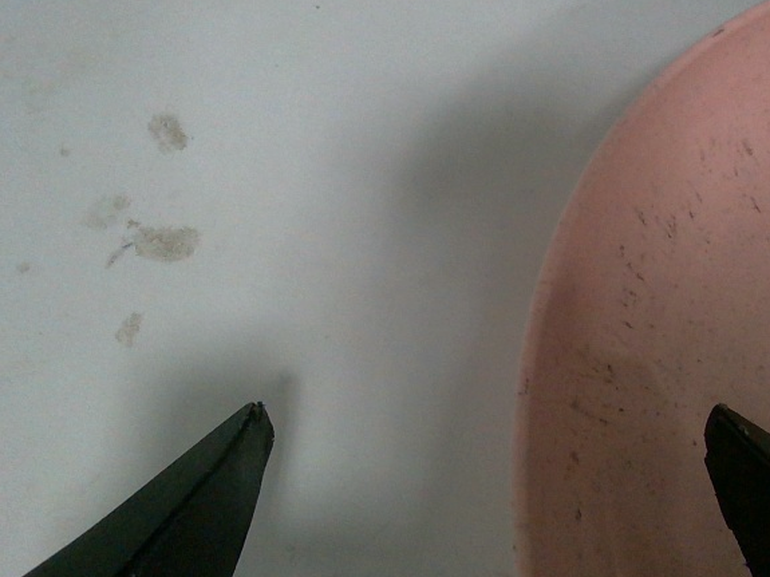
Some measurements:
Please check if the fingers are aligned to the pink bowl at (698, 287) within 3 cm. Nope
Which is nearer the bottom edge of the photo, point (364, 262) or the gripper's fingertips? The gripper's fingertips
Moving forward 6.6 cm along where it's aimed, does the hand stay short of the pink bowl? Nope
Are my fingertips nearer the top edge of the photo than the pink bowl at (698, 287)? Nope
